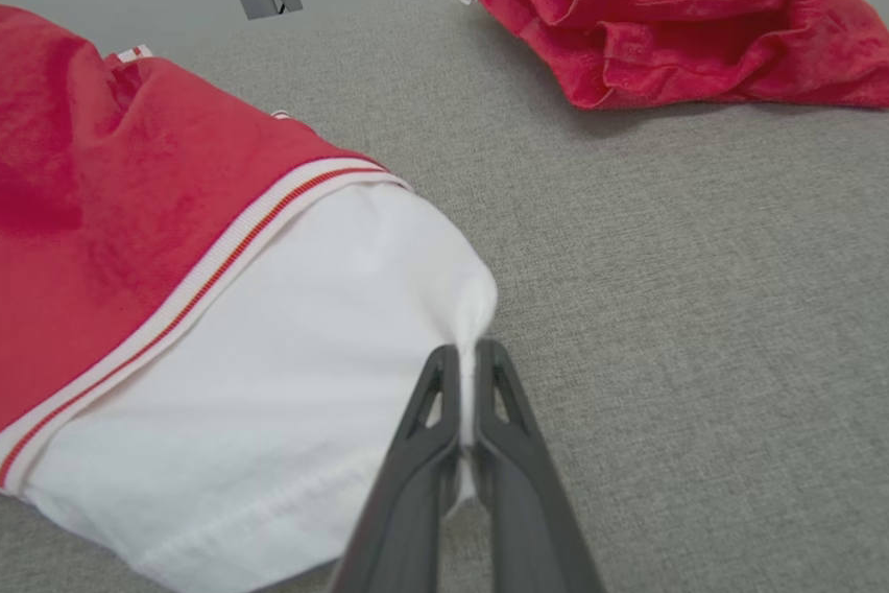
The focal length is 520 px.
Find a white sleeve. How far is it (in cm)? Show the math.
Position in the image: (285, 387)
Edge pixels: (124, 561), (472, 247)
Apparent size = sqrt((472 - 124)**2 + (561 - 247)**2) = 469 px
Real size ~ 11.0 cm
Depth = focal length * real size / apparent size = 520 * 11.0 / 469 = 12.2 cm
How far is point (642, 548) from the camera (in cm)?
11.8
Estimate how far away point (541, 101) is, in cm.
22.3
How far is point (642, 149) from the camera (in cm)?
19.6
